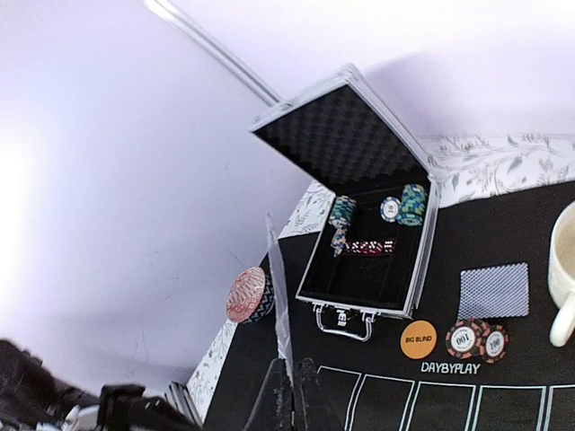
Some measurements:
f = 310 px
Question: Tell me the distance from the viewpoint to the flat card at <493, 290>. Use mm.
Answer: 289 millimeters

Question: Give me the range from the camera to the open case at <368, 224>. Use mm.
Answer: 499 millimeters

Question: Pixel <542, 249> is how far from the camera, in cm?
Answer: 26.6 centimeters

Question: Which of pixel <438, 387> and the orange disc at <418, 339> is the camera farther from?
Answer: the orange disc at <418, 339>

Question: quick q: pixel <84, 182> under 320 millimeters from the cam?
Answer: no

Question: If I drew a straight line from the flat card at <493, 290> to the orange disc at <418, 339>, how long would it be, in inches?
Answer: 4.3 inches

